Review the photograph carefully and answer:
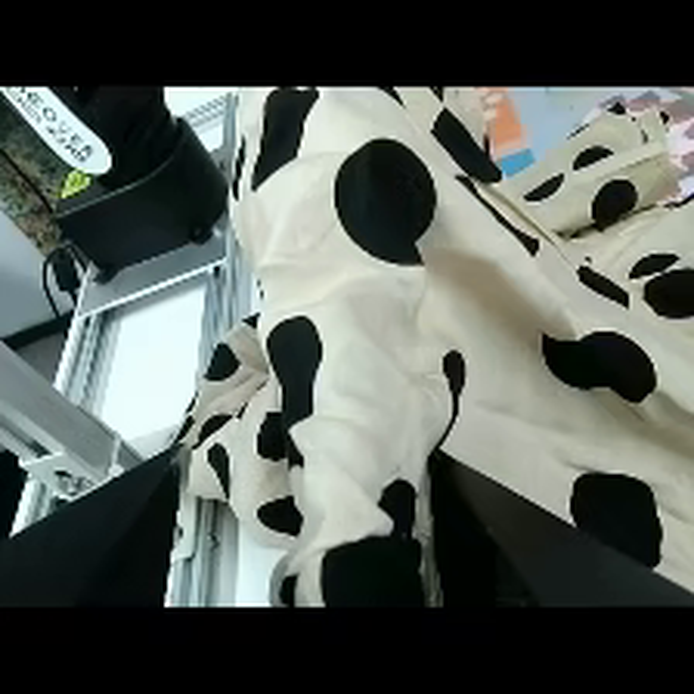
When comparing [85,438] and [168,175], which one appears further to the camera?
[168,175]

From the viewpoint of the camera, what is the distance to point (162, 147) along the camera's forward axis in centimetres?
58.0

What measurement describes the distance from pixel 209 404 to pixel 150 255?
0.201m

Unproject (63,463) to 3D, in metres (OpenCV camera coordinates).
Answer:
(-0.134, 0.044, 0.401)

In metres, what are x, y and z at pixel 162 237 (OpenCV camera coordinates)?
(-0.119, -0.127, 0.608)

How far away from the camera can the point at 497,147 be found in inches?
21.73

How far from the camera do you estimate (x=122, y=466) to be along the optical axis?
1.432 feet

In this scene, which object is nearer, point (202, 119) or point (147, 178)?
point (147, 178)

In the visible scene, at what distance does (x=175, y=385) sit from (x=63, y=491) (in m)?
0.138

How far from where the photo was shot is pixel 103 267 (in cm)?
62.8

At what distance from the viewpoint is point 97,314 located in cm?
62.6

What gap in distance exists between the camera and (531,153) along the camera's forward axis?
0.528m

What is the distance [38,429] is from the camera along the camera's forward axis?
0.385m

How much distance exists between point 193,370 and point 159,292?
0.392 ft

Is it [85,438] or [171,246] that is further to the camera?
[171,246]

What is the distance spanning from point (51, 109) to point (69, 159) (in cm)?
4.0

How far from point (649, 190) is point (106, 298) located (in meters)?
0.422

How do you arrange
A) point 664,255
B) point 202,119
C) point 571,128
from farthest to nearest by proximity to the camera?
point 202,119 → point 571,128 → point 664,255

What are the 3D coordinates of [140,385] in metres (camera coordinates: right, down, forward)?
(-0.126, 0.001, 0.556)

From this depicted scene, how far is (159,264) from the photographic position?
2.015 ft

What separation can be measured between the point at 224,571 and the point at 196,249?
0.987 feet

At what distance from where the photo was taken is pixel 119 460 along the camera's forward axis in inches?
17.17

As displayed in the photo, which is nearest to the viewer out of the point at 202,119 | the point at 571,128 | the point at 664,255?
the point at 664,255
